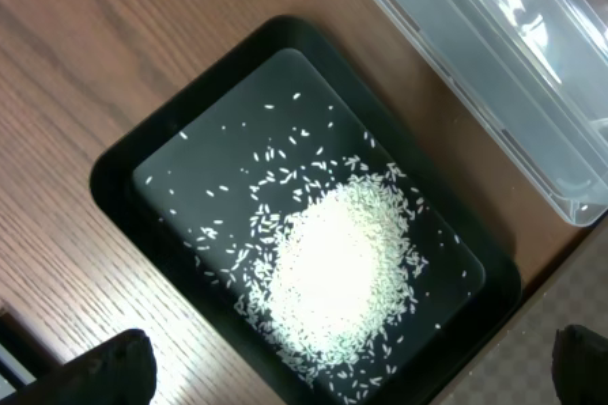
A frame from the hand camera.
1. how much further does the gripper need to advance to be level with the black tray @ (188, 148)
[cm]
Approximately 23.7 centimeters
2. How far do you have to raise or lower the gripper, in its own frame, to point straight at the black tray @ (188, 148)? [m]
Down: 0.041 meters
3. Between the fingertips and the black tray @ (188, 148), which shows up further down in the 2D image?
The fingertips
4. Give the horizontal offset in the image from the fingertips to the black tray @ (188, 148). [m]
Left: 0.120 meters
